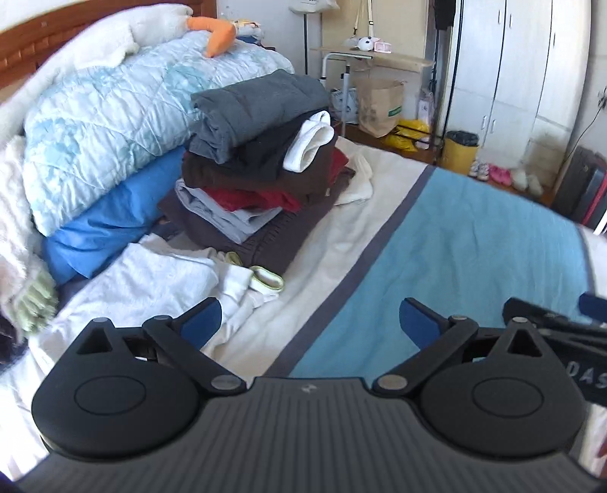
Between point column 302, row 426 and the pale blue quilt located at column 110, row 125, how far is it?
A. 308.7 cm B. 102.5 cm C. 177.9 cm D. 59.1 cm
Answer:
D
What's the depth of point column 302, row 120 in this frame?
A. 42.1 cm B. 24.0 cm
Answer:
A
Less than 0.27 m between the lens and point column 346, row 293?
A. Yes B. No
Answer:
B
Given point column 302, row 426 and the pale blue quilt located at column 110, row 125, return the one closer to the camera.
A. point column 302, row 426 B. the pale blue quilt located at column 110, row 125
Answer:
A
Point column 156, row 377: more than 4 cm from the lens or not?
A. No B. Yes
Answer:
B
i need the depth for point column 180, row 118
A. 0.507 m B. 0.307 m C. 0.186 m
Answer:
A
